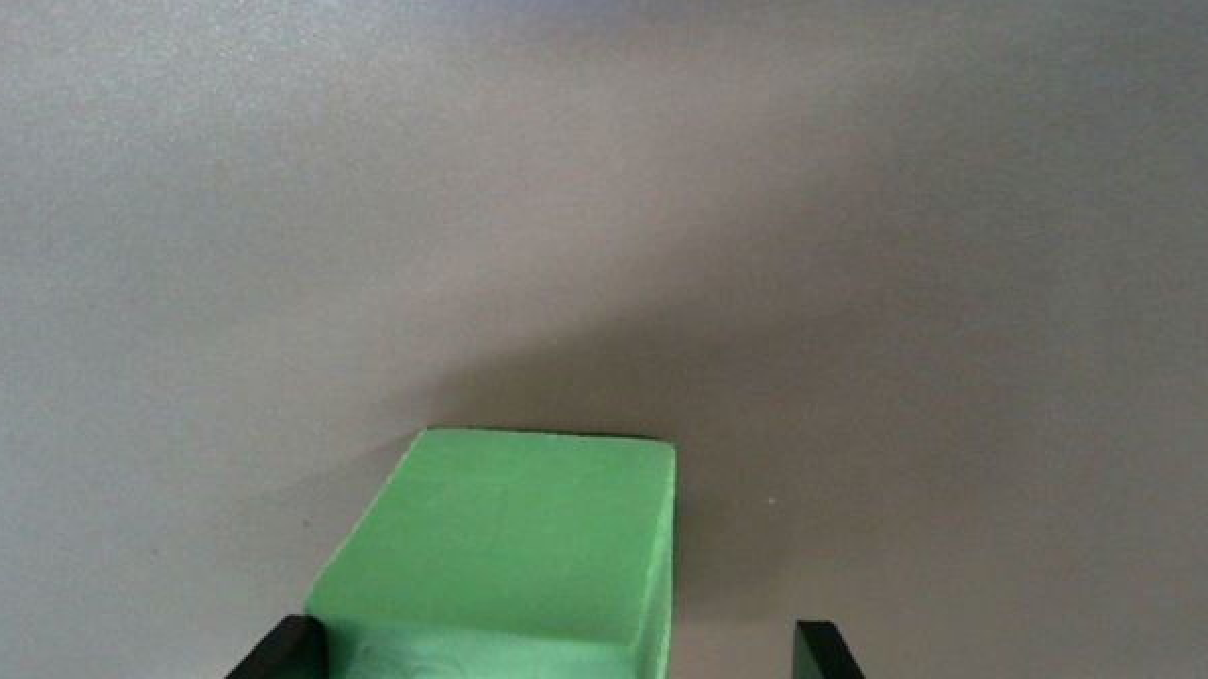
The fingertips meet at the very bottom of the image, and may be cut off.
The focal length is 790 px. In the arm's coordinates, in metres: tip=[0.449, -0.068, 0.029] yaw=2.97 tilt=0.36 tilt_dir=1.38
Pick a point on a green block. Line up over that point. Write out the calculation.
Green block: pixel (505, 639)
Spot straight below the gripper: (562, 660)
Error right in the image: about -0.007 m
Error up in the image: about 0.029 m
Image right, in the arm's axes = (cos(yaw), sin(yaw)) = (cos(2.97), sin(2.97)) = (-0.985, 0.171)
Image up, in the arm's axes = (-sin(yaw), cos(yaw)) = (-0.171, -0.985)
Move = error right * image right + error up * image up = -0.007 * (-0.985, 0.171) + 0.029 * (-0.171, -0.985) = (0.002, -0.030) m
Target = tip + move = (0.449, -0.068) + (0.002, -0.030) = (0.451, -0.098) m
Distance to move = sqrt(0.002^2 + (-0.030)^2) = 0.030 m
Already lined up (within 0.02 m)? 0.030 >= 0.02, so no
